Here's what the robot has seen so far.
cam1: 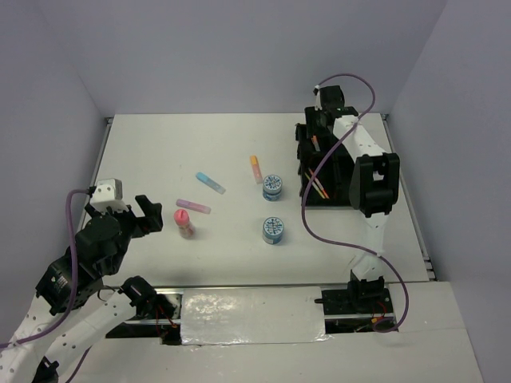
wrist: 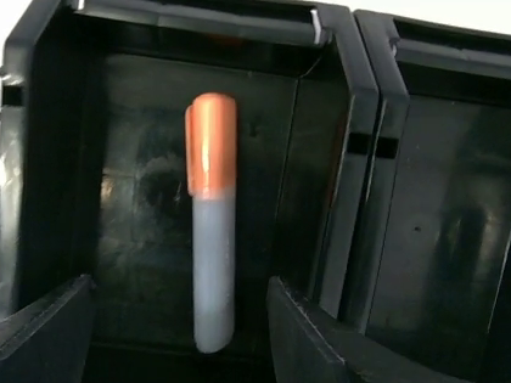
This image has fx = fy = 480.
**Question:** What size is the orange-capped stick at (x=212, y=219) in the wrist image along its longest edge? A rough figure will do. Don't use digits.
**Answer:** Twelve centimetres.

